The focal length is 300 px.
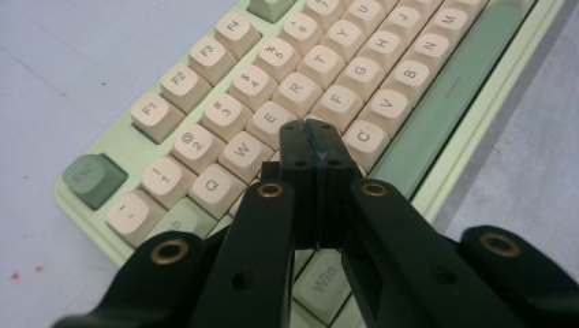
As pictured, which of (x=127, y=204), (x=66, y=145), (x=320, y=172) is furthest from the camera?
(x=66, y=145)

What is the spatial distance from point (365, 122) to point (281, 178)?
5.6cm

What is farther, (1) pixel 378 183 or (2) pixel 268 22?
(2) pixel 268 22

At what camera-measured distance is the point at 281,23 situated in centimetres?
15.4

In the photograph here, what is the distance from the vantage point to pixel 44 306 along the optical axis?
5.48 inches

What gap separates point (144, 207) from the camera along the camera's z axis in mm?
115

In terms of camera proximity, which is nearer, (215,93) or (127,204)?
(127,204)

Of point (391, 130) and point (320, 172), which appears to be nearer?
point (320, 172)

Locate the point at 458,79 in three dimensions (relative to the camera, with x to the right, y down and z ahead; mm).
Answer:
(72, -36, 126)

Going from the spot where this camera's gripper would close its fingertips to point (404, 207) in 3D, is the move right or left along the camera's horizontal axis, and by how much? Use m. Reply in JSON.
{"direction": "right", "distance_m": 0.023}

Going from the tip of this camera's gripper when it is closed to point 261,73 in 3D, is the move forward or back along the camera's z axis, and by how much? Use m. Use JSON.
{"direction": "forward", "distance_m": 0.027}

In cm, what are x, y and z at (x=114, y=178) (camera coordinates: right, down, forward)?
(-7.5, 0.6, 12.5)

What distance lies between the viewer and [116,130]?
13.8cm

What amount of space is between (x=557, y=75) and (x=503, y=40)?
47mm

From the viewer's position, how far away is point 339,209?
0.085 m

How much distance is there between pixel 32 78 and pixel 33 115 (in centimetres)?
3.5

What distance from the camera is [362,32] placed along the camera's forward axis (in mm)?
143

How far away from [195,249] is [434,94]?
0.113m

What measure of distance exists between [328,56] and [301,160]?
73 mm

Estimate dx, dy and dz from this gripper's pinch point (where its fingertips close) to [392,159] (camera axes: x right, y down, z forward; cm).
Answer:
(3.6, 0.3, 0.9)

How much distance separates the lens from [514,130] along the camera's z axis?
14.3cm

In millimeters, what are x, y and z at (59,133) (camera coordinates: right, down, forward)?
(-143, -19, 183)

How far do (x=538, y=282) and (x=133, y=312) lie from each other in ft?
0.232

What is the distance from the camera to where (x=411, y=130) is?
0.121 metres

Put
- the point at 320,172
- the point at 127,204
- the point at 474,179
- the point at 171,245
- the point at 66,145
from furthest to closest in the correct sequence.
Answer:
1. the point at 66,145
2. the point at 474,179
3. the point at 127,204
4. the point at 320,172
5. the point at 171,245

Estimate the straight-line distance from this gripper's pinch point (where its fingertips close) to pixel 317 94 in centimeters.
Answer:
3.8

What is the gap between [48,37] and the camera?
0.730 ft
